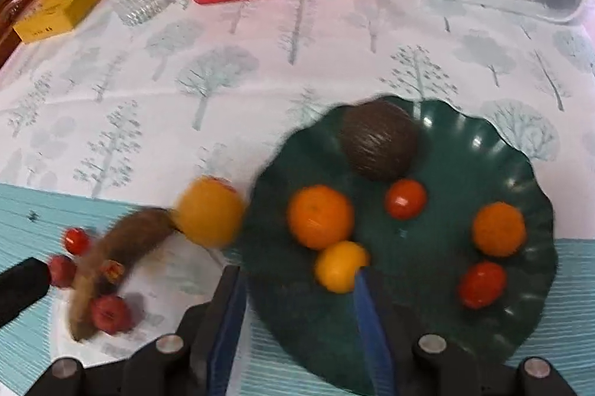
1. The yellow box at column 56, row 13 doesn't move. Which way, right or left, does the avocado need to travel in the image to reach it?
left
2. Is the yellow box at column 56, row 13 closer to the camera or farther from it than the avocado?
farther
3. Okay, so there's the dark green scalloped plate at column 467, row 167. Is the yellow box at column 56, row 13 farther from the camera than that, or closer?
farther
